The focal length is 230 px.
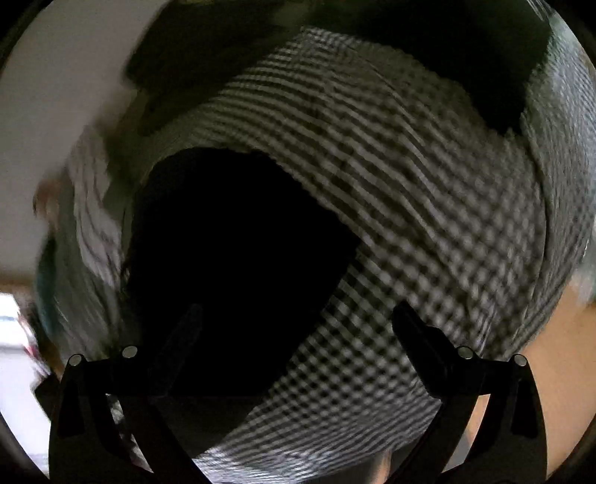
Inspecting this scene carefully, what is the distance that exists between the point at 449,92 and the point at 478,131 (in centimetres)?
5.4

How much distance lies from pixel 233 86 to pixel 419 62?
1.015ft

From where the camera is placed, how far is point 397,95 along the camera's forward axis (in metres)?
0.204

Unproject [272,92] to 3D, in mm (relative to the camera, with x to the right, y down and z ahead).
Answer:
(-42, -224, 290)

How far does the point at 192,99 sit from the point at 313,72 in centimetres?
28.3

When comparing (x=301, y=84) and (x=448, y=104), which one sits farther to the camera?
(x=301, y=84)

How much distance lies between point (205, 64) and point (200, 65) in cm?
1.9

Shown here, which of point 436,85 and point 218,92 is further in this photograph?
point 218,92

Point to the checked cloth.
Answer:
(409,208)

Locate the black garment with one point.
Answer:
[231,238]

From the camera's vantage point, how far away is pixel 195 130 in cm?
38.0

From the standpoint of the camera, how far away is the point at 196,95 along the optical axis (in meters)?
0.366

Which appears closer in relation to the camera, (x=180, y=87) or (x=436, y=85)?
(x=436, y=85)

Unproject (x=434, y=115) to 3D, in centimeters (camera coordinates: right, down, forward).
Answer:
(14.9, -14.0, 19.2)

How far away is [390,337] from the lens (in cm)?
21.7

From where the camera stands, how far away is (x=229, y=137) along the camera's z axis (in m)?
0.330

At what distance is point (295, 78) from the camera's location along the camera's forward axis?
0.270 metres

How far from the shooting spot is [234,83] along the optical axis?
13.08 inches

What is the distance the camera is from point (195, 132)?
0.380 meters
